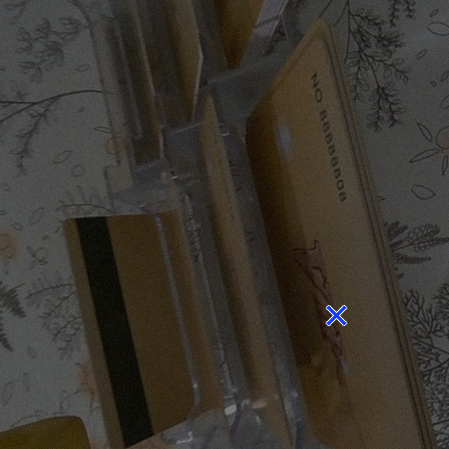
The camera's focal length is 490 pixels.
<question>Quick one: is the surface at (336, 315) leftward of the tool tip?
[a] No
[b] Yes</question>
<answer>[a]</answer>
